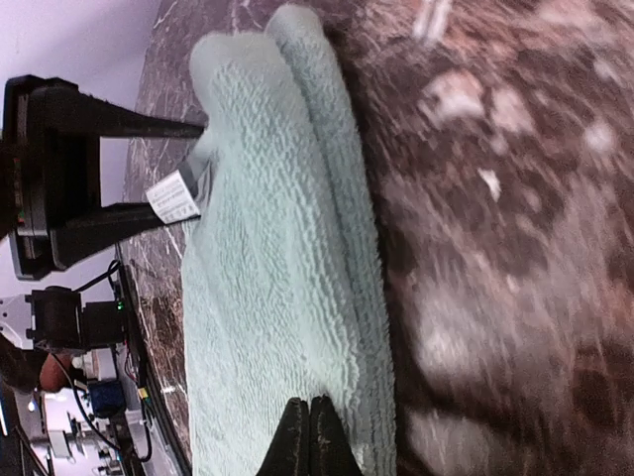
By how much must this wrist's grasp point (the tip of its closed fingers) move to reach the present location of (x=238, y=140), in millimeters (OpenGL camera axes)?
(-21, 81, -2)

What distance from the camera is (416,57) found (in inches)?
3.00

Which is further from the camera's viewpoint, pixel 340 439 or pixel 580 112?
pixel 340 439

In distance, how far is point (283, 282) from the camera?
4.11 inches

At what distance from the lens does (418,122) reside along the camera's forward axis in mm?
78

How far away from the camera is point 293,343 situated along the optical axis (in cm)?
10.4

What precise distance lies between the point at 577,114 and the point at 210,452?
0.220 m

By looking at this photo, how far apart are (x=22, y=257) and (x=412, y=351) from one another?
17.3 centimetres

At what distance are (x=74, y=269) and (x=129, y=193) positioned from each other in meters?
0.286

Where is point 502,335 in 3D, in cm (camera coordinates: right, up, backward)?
(4.1, -2.0, -6.1)

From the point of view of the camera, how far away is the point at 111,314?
16.11 inches

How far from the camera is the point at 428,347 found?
7.6 cm

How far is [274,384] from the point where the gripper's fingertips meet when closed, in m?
0.023

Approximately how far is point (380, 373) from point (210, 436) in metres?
0.135

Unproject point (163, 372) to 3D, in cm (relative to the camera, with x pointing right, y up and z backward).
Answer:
(-14.1, -13.1, -29.6)

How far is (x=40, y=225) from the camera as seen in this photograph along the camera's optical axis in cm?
12.2

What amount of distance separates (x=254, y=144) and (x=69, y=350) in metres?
0.426

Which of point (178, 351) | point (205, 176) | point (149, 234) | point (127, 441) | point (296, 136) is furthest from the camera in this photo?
point (127, 441)

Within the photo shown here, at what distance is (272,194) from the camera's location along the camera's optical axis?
3.70 inches

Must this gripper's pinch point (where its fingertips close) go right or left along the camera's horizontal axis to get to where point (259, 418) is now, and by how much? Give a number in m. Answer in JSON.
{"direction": "left", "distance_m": 0.020}

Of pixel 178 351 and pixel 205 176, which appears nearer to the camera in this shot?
pixel 205 176

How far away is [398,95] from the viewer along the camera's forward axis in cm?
8.2

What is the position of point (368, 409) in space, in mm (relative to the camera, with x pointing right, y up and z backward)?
(16, -44, -80)

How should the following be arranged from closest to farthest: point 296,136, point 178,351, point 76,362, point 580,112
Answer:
point 580,112
point 296,136
point 178,351
point 76,362

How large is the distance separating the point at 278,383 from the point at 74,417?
360.4 cm

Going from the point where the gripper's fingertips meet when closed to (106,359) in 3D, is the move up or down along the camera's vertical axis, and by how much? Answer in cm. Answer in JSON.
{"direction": "down", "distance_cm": 24.6}

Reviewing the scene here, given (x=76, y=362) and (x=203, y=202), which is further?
(x=76, y=362)
